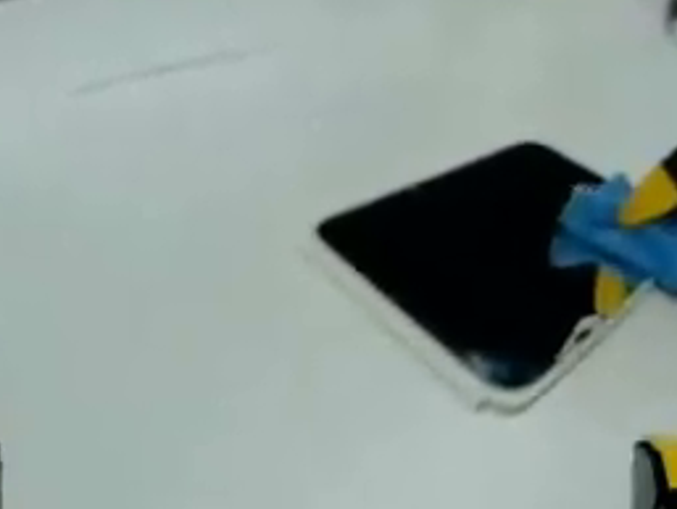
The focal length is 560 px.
<question>Pick the farther one: the spot at (172,476) or the spot at (146,77). Reply in plain English.</question>
<answer>The spot at (146,77) is the more distant one.</answer>
<question>Pick the farther one: the spot at (370,478) or the spot at (164,236). Reply in plain English.</question>
<answer>The spot at (164,236) is the more distant one.</answer>
<question>Pick the farther one: the spot at (106,412) or the spot at (109,265). Reply in plain English.</question>
<answer>The spot at (109,265) is the more distant one.</answer>
<question>Please tell me the depth of the spot at (51,352) as seen from the camera. (Unit: m) Reply in plain English.</question>
<answer>The spot at (51,352) sits about 0.252 m away.</answer>
